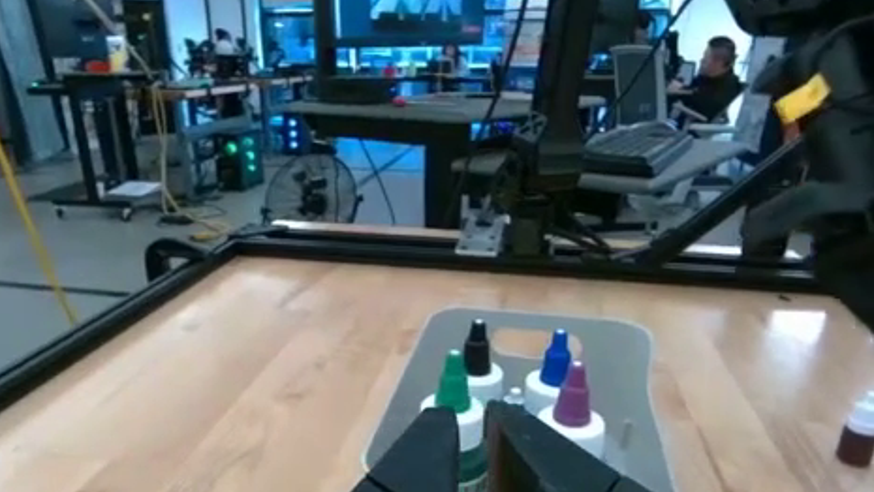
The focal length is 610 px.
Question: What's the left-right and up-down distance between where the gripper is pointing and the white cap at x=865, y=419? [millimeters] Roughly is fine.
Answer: right 278 mm and down 139 mm

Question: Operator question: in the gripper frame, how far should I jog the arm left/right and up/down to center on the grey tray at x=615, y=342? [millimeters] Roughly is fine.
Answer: right 119 mm and down 94 mm

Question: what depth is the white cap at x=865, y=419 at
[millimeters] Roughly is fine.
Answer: about 381 mm

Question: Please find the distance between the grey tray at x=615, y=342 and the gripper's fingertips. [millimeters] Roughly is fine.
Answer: about 299 mm

